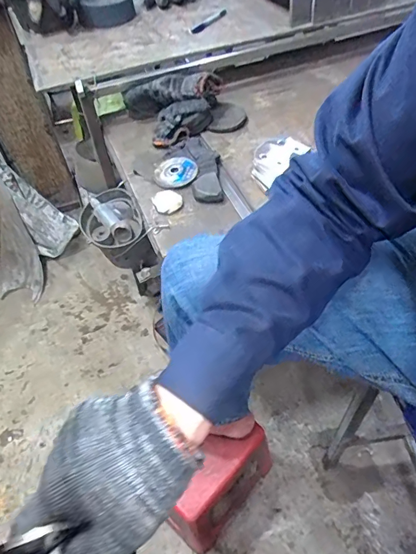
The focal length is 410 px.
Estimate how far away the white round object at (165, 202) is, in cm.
72.8
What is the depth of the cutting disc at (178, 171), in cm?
78.3
